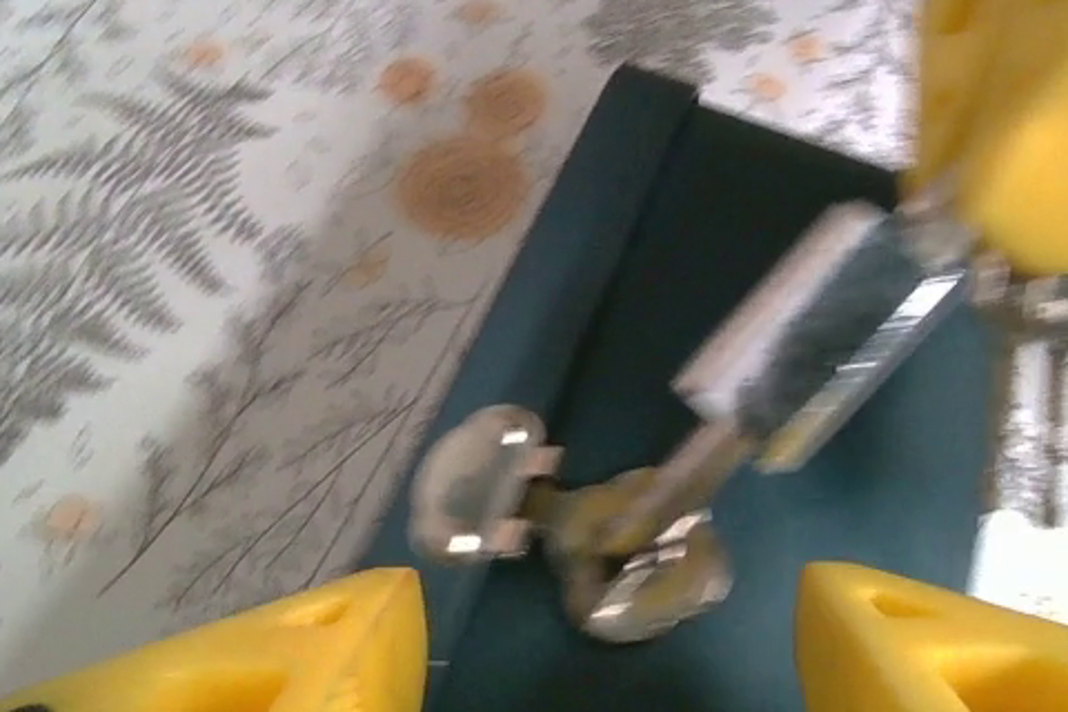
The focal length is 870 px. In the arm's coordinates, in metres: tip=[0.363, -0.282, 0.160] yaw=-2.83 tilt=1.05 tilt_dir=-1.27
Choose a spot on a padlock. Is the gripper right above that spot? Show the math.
Padlock: pixel (826, 334)
Where the gripper would land: (615, 625)
Error right in the picture: about 0.021 m
Error up in the picture: about 0.020 m
Picture right, in the arm's axes = (cos(yaw), sin(yaw)) = (cos(-2.83), sin(-2.83)) = (-0.952, -0.307)
Picture up, in the arm's axes = (-sin(yaw), cos(yaw)) = (0.307, -0.952)
Move = error right * picture right + error up * picture up = 0.021 * (-0.952, -0.307) + 0.020 * (0.307, -0.952) = (-0.014, -0.025) m
Goal = tip + move = (0.363, -0.282) + (-0.014, -0.025) = (0.349, -0.307) m
Distance to move = sqrt((-0.014)^2 + (-0.025)^2) = 0.029 m
Lined up (within 0.02 m)? 0.029 >= 0.02, so no
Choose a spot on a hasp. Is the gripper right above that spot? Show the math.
Hasp: pixel (601, 515)
Where the gripper would land: (615, 625)
Error right in the picture: about -0.001 m
Error up in the picture: about 0.012 m
Picture right, in the arm's axes = (cos(yaw), sin(yaw)) = (cos(-2.83), sin(-2.83)) = (-0.952, -0.307)
Picture up, in the arm's axes = (-sin(yaw), cos(yaw)) = (0.307, -0.952)
Move = error right * picture right + error up * picture up = -0.001 * (-0.952, -0.307) + 0.012 * (0.307, -0.952) = (0.005, -0.011) m
Goal = tip + move = (0.363, -0.282) + (0.005, -0.011) = (0.368, -0.293) m
Distance to move = sqrt(0.005^2 + (-0.011)^2) = 0.012 m
Lined up (within 0.02 m)? 0.012 < 0.02, so yes
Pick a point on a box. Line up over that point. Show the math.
Box: pixel (770, 686)
Where the gripper would land: (615, 625)
Error right in the picture: about 0.019 m
Error up in the picture: about -0.005 m
Picture right, in the arm's axes = (cos(yaw), sin(yaw)) = (cos(-2.83), sin(-2.83)) = (-0.952, -0.307)
Picture up, in the arm's axes = (-sin(yaw), cos(yaw)) = (0.307, -0.952)
Move = error right * picture right + error up * picture up = 0.019 * (-0.952, -0.307) + (-0.005) * (0.307, -0.952) = (-0.020, -0.001) m
Goal = tip + move = (0.363, -0.282) + (-0.020, -0.001) = (0.343, -0.283) m
Distance to move = sqrt((-0.020)^2 + (-0.001)^2) = 0.02002 m
Lined up already (within 0.02 m)? 0.02002 >= 0.02, so no
